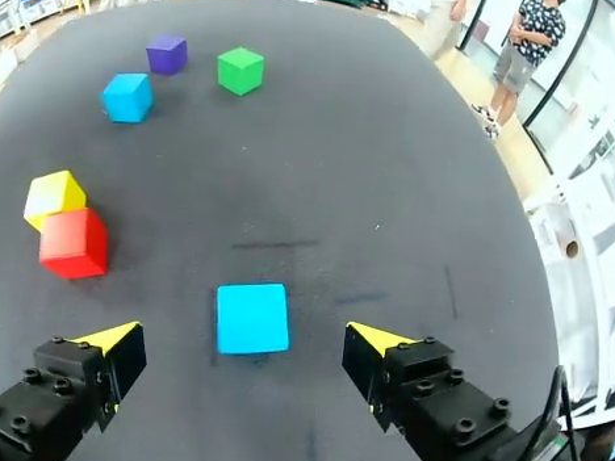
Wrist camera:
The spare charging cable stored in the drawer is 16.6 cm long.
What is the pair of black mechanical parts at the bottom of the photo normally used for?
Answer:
They are used for grasping and holding objects.
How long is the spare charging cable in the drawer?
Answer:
16.6 cm
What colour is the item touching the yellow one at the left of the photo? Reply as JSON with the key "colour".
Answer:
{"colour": "red"}
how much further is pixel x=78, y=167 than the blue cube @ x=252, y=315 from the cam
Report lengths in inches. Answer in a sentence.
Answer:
The additional distance from the camera to pixel x=78, y=167, beyond the blue cube @ x=252, y=315, is 1.5 in.
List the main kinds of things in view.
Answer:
Cubes, a table, gripper fingers, people
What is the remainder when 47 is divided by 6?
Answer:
5
